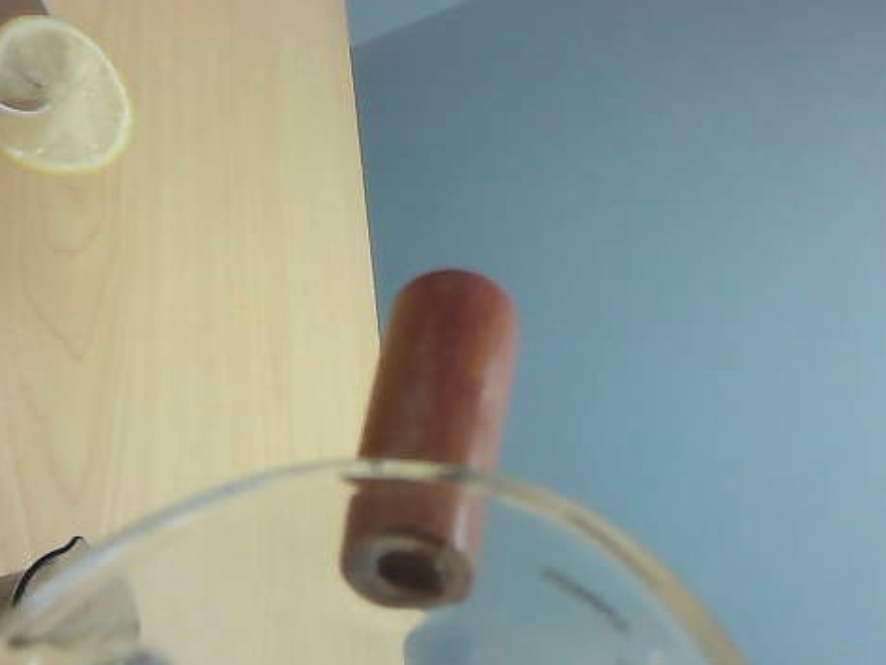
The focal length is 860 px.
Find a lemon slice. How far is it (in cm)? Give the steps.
Location: (42, 63)
Edges: (54, 19), (54, 172)
Size in the image = 172 - 19 = 153 px
Actual size ≈ 5.6 cm
Distance = focal length × actual size / size in the image = 860 × 5.6 / 153 = 31.5 cm
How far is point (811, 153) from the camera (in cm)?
182.1
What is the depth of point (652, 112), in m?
2.035
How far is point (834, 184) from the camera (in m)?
1.775
